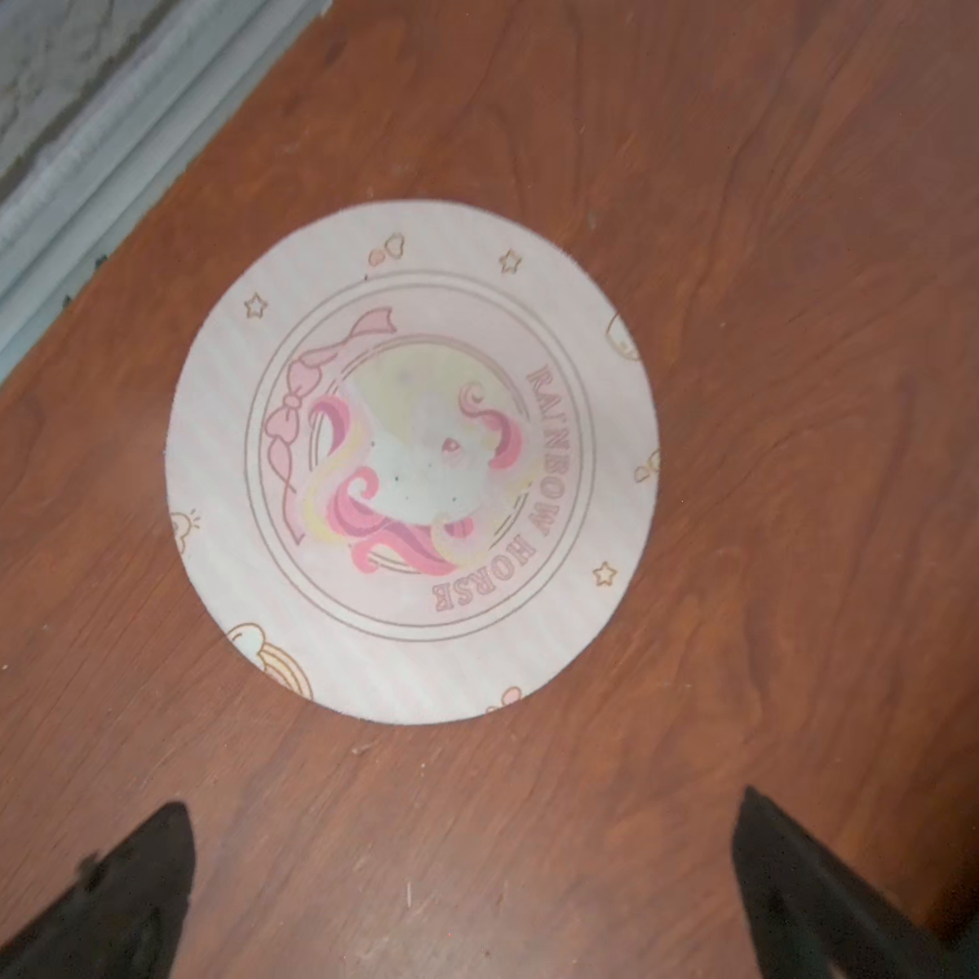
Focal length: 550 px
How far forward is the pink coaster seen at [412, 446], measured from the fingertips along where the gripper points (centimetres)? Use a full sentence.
Looking down the gripper's axis, the fingertips are behind the pink coaster seen at [412, 446] by 12.8 centimetres.
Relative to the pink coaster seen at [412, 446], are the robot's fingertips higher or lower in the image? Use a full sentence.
In the image, the robot's fingertips appear lower than the pink coaster seen at [412, 446].
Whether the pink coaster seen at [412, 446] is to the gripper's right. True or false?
false
